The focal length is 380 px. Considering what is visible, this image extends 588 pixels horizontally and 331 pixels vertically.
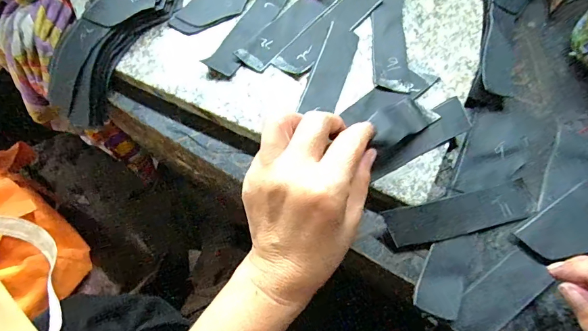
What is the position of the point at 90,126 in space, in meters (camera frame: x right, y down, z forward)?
(-0.197, -0.038, 0.354)

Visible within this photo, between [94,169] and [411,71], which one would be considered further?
[94,169]

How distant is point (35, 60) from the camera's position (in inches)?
14.05

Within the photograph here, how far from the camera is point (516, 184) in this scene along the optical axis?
1.036 ft

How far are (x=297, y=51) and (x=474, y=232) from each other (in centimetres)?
21.0

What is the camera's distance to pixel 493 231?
0.31 metres

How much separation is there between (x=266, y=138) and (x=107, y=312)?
29.9 cm

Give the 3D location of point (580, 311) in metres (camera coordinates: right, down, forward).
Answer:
(0.170, 0.087, 0.246)

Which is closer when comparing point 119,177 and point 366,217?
point 366,217

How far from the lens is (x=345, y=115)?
12.90 inches

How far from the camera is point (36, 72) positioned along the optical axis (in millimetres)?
366

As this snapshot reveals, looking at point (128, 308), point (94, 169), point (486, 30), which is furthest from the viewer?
point (94, 169)

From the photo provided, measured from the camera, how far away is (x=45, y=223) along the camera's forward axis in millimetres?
455

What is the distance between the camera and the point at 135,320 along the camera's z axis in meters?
0.41

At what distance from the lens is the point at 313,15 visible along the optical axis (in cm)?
37.0

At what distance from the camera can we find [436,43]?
1.170 feet

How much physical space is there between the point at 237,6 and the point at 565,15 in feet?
1.05

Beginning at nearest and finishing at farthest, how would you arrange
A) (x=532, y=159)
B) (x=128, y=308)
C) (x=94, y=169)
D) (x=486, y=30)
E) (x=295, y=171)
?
(x=295, y=171) < (x=532, y=159) < (x=486, y=30) < (x=128, y=308) < (x=94, y=169)

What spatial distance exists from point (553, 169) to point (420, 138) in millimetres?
109

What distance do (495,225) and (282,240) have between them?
17.1cm

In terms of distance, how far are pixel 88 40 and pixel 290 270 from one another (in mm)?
274

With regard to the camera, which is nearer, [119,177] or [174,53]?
[174,53]

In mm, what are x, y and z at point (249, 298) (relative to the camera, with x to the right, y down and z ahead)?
(-31, 89, 256)
